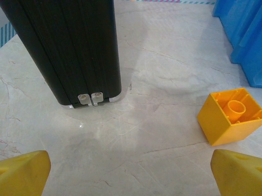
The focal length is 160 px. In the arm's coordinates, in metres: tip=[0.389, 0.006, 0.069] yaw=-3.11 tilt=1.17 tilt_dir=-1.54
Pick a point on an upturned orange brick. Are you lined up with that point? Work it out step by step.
Upturned orange brick: at (229, 116)
Going straight down, the gripper lands at: (129, 182)
Error right in the picture ≈ 0.080 m
Error up in the picture ≈ 0.038 m
Picture right, in the arm's axes = (cos(yaw), sin(yaw)) = (cos(-3.11), sin(-3.11)) = (-1.000, -0.032)
Picture up, in the arm's axes = (-sin(yaw), cos(yaw)) = (0.032, -1.000)
Move = error right × picture right + error up × picture up = 0.080 × (-1.000, -0.032) + 0.038 × (0.032, -1.000) = (-0.079, -0.041) m
Target = tip + move = (0.389, 0.006) + (-0.079, -0.041) = (0.310, -0.035) m
Length of the move = √((-0.079)² + (-0.041)²) = 0.089 m
Lined up (within 0.02 m)? 0.089 ≥ 0.02, so no
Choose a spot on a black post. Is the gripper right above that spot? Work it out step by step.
Black post: at (74, 49)
Going straight down, the gripper lands at: (129, 182)
Error right in the picture ≈ -0.038 m
Error up in the picture ≈ 0.063 m
Picture right, in the arm's axes = (cos(yaw), sin(yaw)) = (cos(-3.11), sin(-3.11)) = (-1.000, -0.032)
Picture up, in the arm's axes = (-sin(yaw), cos(yaw)) = (0.032, -1.000)
Move = error right × picture right + error up × picture up = -0.038 × (-1.000, -0.032) + 0.063 × (0.032, -1.000) = (0.040, -0.062) m
Target = tip + move = (0.389, 0.006) + (0.040, -0.062) = (0.429, -0.056) m
Length of the move = √(0.040² + (-0.062)²) = 0.074 m
Lined up (within 0.02 m)? 0.074 ≥ 0.02, so no
